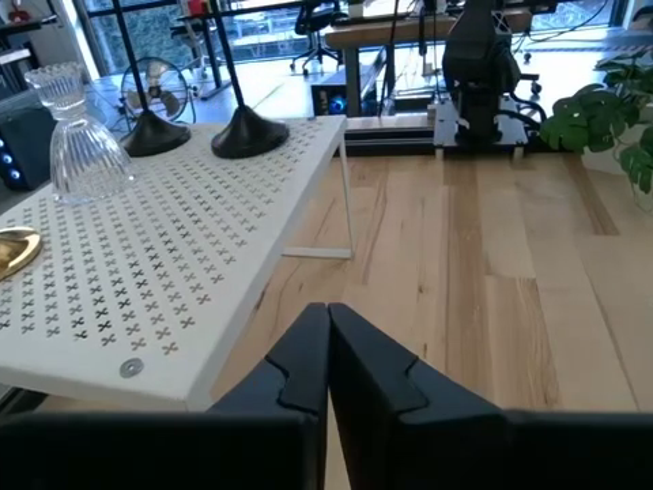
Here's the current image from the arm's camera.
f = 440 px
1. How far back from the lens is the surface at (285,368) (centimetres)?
Approximately 7.0 centimetres.
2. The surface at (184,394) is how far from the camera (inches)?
Estimated at 6.4 inches.
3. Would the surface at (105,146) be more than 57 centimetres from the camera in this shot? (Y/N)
N.
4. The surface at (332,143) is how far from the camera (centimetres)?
The surface at (332,143) sits about 37.4 centimetres away.
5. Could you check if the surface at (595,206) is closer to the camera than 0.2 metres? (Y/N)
N.
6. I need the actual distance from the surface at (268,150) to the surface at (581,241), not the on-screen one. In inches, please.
Best guess: 13.6 inches.
